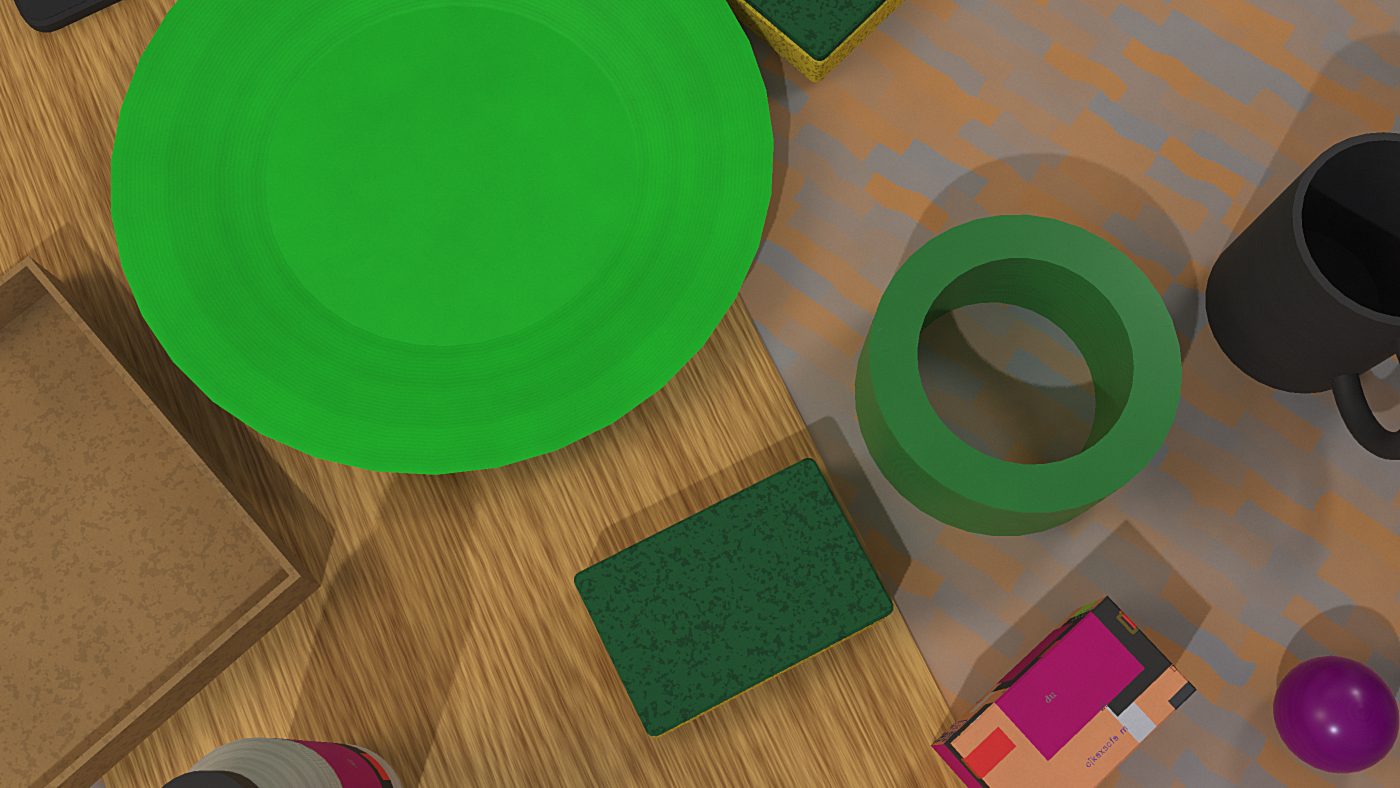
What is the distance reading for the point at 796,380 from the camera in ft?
1.72

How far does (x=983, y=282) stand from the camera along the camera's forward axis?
0.51 m

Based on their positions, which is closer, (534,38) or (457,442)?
(457,442)

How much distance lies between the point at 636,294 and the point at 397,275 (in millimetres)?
95

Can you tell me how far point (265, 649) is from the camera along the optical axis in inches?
19.52

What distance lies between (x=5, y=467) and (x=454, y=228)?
191mm

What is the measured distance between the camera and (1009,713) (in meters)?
0.45

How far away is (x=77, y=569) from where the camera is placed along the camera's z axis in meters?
0.50

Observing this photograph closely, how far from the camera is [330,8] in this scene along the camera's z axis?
0.56 m

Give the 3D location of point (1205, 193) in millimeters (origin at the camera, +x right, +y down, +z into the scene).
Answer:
(203, -81, 545)

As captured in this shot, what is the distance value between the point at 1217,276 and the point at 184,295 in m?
0.40

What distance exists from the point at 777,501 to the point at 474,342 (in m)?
0.14

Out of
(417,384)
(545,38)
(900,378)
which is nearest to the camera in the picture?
(900,378)

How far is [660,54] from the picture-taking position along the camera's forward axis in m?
0.55

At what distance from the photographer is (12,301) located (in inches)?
20.40

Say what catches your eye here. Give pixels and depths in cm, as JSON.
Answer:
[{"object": "box", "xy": [1068, 707], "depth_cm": 44.9}, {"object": "sponge", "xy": [732, 597], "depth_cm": 47.5}]

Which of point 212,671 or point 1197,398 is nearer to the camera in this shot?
point 212,671

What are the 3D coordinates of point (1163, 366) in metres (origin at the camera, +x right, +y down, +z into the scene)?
(0.163, -0.010, 0.476)
